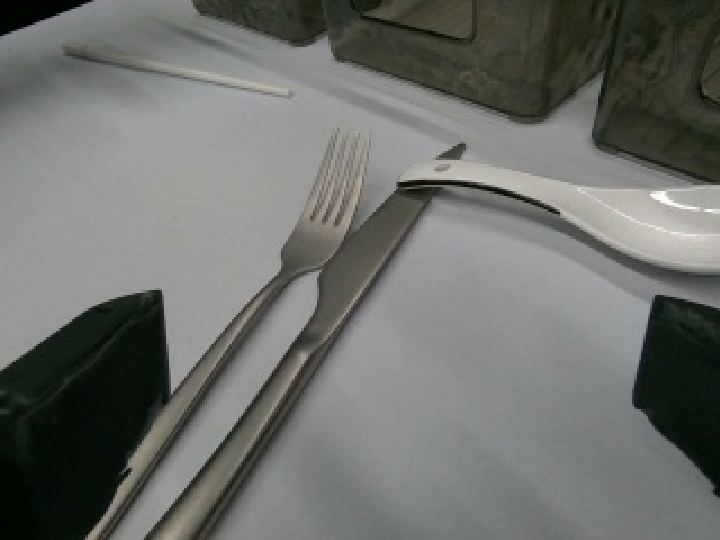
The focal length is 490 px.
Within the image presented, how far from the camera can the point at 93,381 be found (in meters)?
0.061

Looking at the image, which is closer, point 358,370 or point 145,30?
point 358,370

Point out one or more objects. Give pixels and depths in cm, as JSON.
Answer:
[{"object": "white ceramic spoon", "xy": [664, 219], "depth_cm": 16.4}, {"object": "knife", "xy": [347, 280], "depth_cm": 17.8}, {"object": "fork", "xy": [309, 239], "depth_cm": 19.7}]

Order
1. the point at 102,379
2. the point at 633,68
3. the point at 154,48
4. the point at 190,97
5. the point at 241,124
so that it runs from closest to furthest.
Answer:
the point at 102,379 < the point at 633,68 < the point at 241,124 < the point at 190,97 < the point at 154,48

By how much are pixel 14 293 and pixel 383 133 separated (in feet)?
0.602

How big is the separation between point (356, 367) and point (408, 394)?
19 millimetres

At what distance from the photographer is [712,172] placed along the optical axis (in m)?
0.179

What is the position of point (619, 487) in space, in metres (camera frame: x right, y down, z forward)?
(0.064, 0.054, 0.122)

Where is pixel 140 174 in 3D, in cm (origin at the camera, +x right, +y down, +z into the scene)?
(-11.7, -5.1, 25.7)

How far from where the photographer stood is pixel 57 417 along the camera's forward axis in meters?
0.055

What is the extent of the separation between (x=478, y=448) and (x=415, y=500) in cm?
2.2

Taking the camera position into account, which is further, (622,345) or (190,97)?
(190,97)

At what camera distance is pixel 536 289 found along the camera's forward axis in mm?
165

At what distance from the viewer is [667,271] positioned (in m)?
0.162

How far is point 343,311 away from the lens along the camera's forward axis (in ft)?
0.554

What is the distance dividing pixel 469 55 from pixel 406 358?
15.1cm

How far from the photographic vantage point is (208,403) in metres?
0.157

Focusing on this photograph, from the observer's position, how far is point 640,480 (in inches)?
4.79
